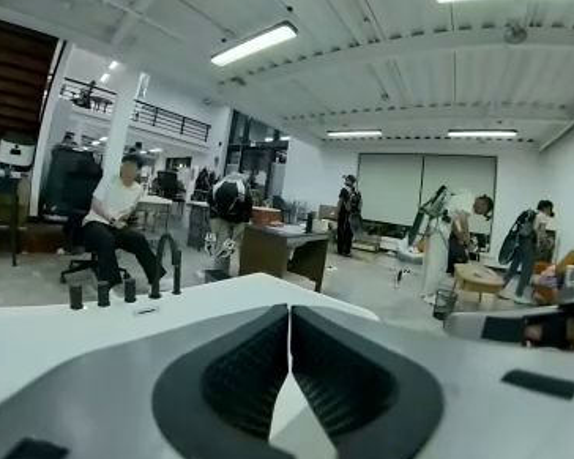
the point at (x=245, y=63) depth from viewpoint (m) = 2.95
fittings position in the image = (x=130, y=286)
the point at (x=240, y=167) observed depth (m) = 5.76
